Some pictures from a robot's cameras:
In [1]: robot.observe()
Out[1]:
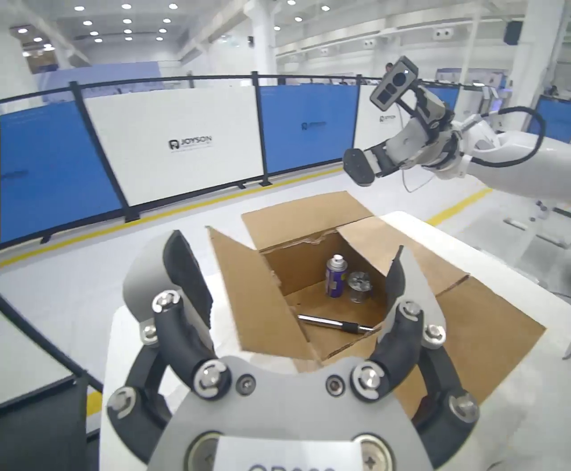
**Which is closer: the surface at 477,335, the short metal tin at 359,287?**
The surface at 477,335.

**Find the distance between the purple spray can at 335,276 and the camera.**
46.0 cm.

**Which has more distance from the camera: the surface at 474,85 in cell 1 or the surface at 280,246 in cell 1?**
The surface at 474,85 in cell 1.

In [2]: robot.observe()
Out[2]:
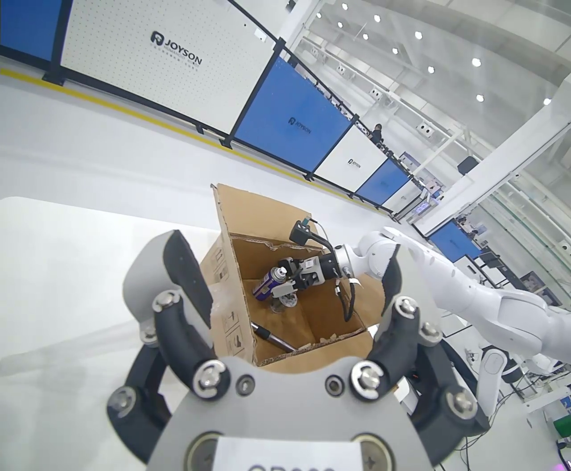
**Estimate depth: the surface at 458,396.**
6.4 cm.

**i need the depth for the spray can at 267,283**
49.1 cm.

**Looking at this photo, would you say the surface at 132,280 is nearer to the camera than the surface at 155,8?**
Yes.

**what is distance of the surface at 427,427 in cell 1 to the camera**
6.0 cm.

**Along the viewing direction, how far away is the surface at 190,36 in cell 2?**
157.3 cm.

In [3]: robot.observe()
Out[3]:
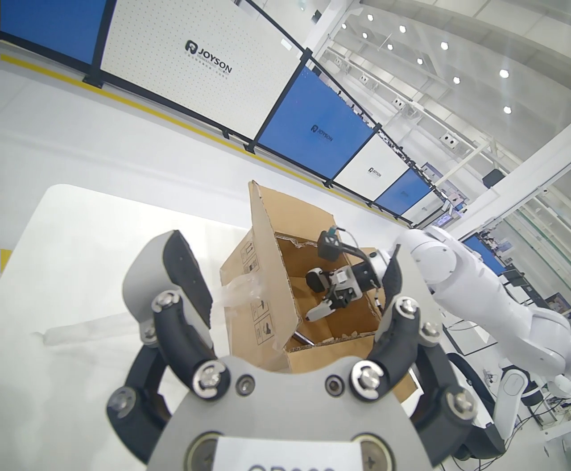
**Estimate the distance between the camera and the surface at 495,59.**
500.3 cm.

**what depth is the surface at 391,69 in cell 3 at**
669.7 cm.

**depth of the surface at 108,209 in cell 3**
42.6 cm.

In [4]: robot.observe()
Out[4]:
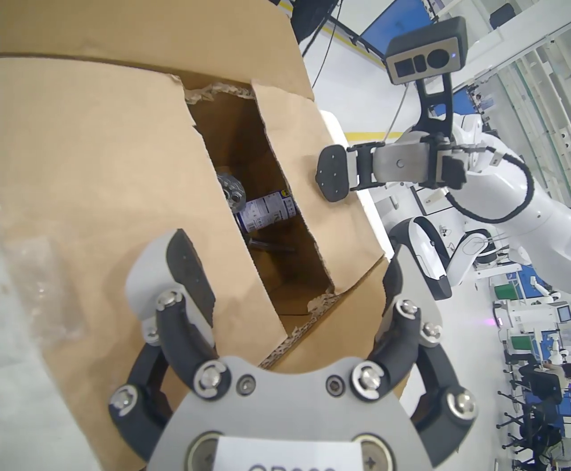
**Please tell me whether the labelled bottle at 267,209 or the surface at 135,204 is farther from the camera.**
The labelled bottle at 267,209.

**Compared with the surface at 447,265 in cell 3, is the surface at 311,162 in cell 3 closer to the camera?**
No.

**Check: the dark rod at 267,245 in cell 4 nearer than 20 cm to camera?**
No.

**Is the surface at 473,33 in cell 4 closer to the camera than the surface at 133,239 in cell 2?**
No.

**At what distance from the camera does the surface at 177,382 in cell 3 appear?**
32.1 cm.

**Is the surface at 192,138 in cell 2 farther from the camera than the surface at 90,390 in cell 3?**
Yes.

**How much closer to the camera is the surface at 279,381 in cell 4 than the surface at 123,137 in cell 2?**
143.1 cm.

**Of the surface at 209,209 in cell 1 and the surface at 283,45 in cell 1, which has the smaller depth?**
The surface at 209,209 in cell 1.

